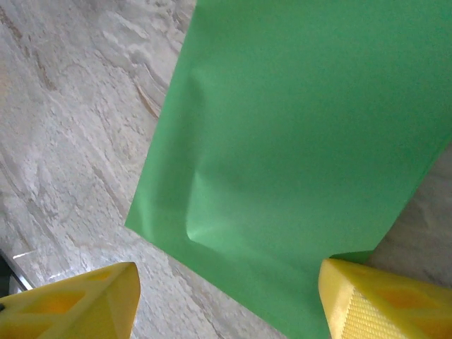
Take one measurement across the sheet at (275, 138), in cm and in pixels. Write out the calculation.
True span ≈ 10.0 cm
Opposite edges: (165, 102), (418, 185)
Span in the image = sqrt((418 - 165)^2 + (185 - 102)^2) = 266 px
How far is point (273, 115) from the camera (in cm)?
9.7
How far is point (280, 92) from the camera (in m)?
0.095
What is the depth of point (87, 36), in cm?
14.9
